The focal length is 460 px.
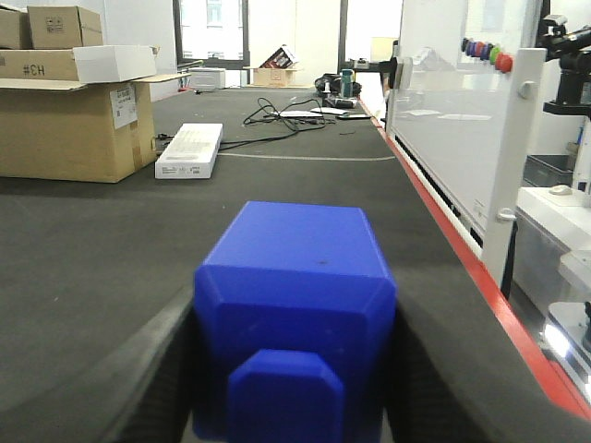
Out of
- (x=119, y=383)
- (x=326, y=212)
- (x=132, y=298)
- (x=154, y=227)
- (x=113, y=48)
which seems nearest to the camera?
(x=119, y=383)

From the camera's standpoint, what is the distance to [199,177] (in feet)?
3.86

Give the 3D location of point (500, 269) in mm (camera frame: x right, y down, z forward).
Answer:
(334, 103, 750)

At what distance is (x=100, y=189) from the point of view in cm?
108.4

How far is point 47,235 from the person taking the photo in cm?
83.3

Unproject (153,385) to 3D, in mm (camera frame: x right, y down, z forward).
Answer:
(-24, 30, 77)

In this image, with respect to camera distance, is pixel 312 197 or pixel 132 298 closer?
pixel 132 298

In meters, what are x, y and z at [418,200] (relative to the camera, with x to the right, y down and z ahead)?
(0.280, -0.014, 1.039)

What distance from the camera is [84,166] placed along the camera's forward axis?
3.661 feet

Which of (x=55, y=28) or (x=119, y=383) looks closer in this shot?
(x=119, y=383)

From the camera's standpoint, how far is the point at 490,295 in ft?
2.17

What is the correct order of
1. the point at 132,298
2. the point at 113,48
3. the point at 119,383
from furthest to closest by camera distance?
the point at 113,48 → the point at 132,298 → the point at 119,383

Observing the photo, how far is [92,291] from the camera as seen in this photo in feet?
2.15

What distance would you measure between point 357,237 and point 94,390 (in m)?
0.07

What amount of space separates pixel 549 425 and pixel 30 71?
126.1 cm

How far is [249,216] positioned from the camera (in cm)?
14.3

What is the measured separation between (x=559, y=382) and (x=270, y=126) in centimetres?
154.0

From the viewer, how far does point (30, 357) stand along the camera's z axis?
520 millimetres

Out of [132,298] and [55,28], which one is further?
[55,28]

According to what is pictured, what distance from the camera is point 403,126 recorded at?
159.1 centimetres

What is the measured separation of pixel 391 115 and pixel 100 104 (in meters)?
1.12
